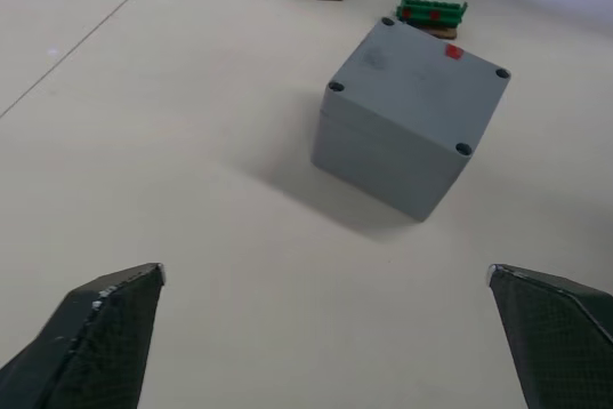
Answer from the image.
Do you know how wide the box is?
=> 7.8 cm
From this vantage point, how far off is the box?
=> 22.1 cm
